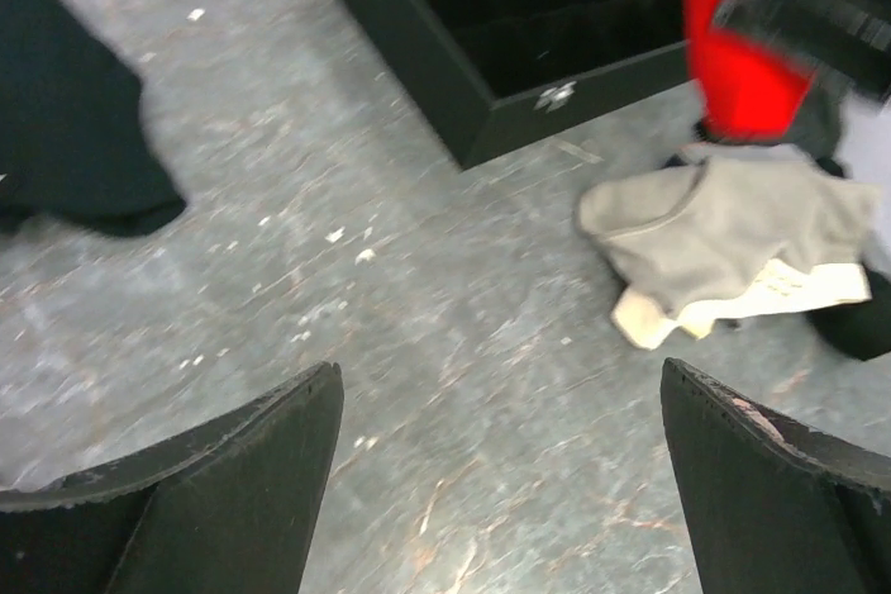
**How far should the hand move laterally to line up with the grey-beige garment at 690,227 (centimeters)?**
15.1 cm to the right

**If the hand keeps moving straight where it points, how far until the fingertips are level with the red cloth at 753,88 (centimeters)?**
15.1 cm

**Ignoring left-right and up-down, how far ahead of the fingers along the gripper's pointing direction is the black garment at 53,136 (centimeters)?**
18.0 cm

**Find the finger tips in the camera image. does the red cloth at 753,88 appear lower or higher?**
Higher

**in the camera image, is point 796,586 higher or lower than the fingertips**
Lower

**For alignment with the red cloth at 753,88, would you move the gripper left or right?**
Right

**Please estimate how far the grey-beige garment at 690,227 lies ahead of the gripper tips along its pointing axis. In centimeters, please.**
24.7 cm

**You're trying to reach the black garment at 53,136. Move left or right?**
Left

